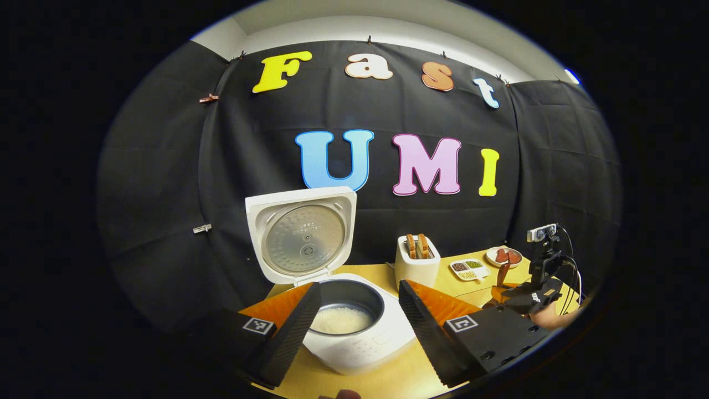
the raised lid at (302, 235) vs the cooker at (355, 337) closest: the cooker
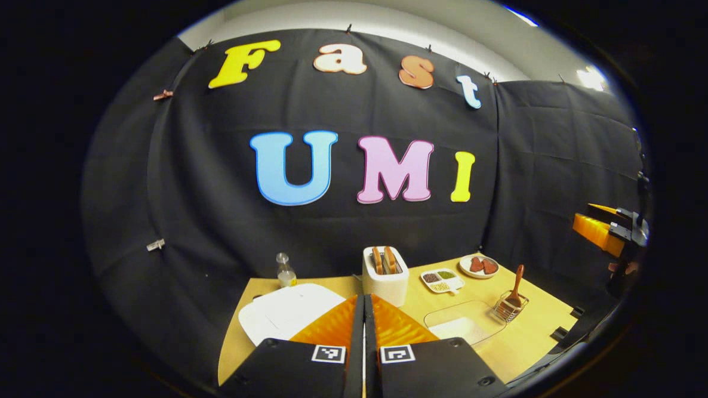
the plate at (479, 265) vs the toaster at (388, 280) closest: the toaster
